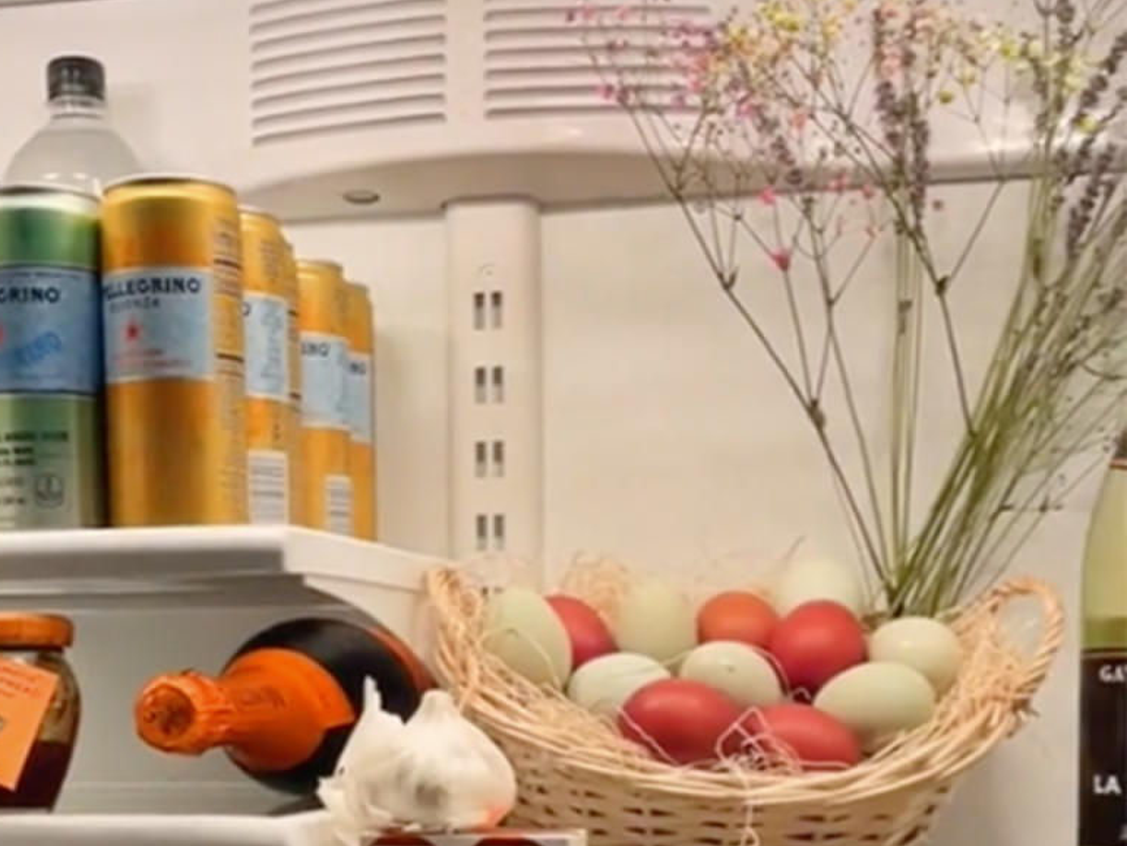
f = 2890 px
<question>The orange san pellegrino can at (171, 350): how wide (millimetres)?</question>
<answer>around 58 mm</answer>
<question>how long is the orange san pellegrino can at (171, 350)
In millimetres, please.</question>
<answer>around 145 mm</answer>
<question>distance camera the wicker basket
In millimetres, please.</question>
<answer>around 1180 mm</answer>
